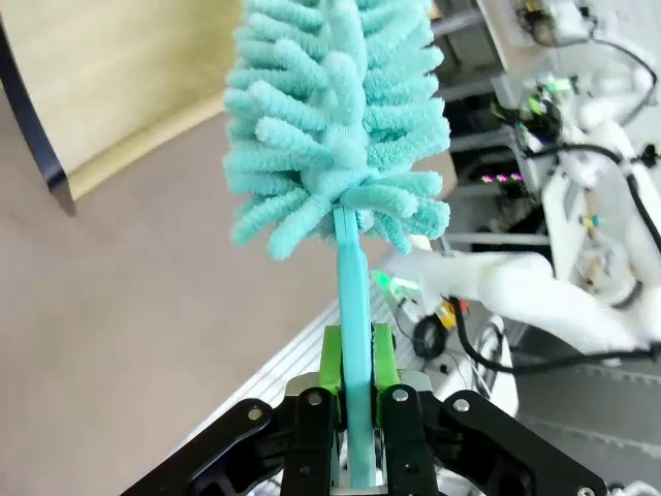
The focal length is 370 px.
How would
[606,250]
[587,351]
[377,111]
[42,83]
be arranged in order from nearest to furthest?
1. [377,111]
2. [42,83]
3. [587,351]
4. [606,250]

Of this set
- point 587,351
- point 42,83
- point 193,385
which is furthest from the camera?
point 587,351

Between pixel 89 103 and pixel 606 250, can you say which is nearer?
pixel 89 103

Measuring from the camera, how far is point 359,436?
11.7 cm

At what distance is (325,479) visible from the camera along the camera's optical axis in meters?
0.079

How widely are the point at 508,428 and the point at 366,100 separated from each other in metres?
0.120

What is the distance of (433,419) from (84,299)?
0.496 m

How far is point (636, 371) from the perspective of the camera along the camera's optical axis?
218.4 cm

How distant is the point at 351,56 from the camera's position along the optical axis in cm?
11.8

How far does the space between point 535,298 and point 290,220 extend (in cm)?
69.3

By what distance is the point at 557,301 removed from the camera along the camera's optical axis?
2.140 ft

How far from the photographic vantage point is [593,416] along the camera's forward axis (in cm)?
214.4

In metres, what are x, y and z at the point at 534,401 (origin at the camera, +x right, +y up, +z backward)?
(1.639, -1.192, -2.567)

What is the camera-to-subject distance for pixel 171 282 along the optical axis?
0.515 meters

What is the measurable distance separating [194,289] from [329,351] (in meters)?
0.459

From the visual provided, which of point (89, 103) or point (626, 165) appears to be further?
point (626, 165)

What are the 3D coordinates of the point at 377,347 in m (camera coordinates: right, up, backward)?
(0.016, -0.034, -0.132)

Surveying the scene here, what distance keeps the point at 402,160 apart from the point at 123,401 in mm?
536

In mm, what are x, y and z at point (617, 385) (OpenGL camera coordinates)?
(2251, -1039, -2211)

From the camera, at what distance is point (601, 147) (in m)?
0.651

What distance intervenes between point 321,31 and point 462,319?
78.0 cm

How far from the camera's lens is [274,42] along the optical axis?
0.127 metres

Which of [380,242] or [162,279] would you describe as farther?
[380,242]
